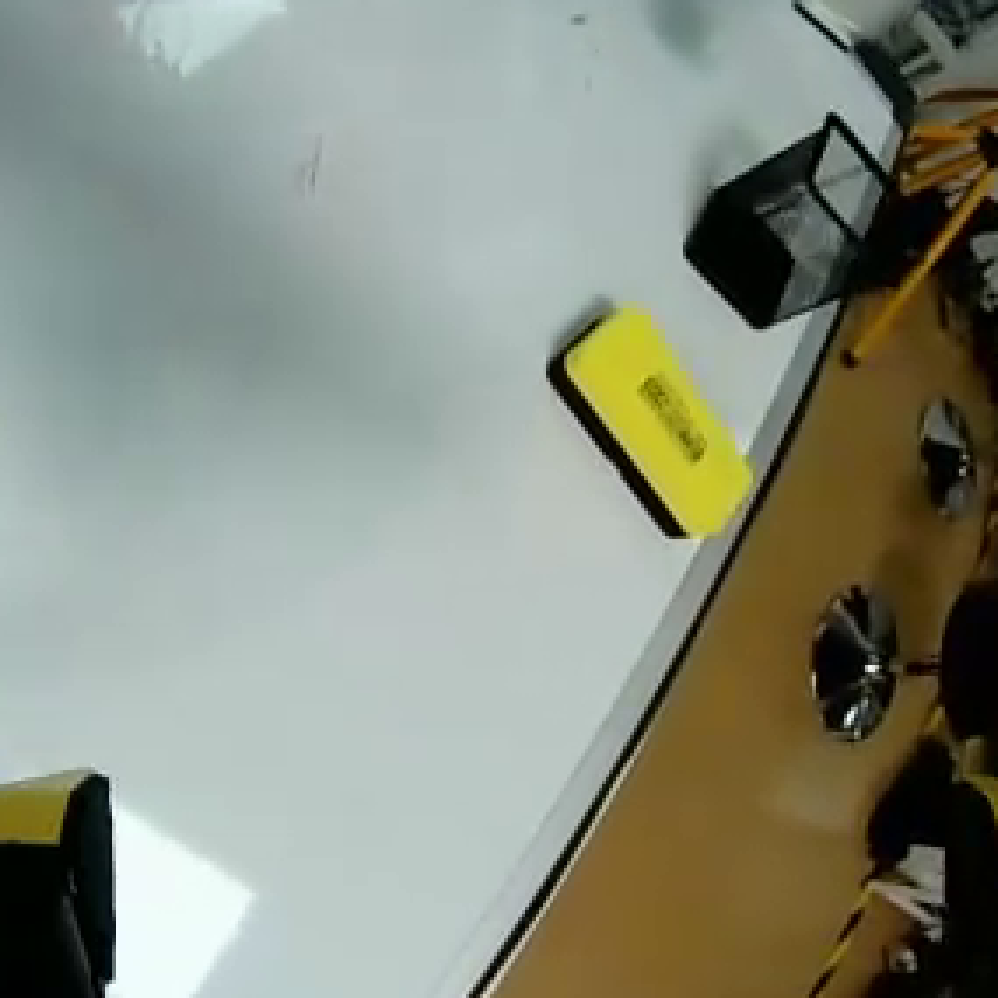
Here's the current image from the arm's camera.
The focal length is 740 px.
Prompt: Need to know how long the yellow eraser at [618, 376] is before moving on.
Response: 11.2 cm.

